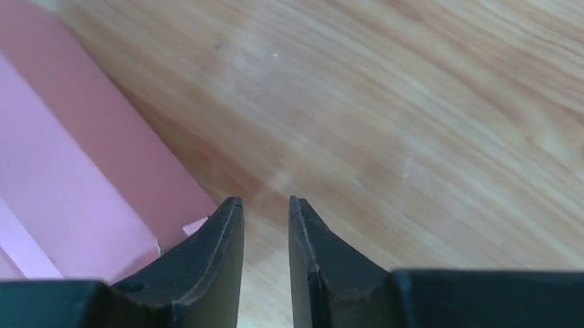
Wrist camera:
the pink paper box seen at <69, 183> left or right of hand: left
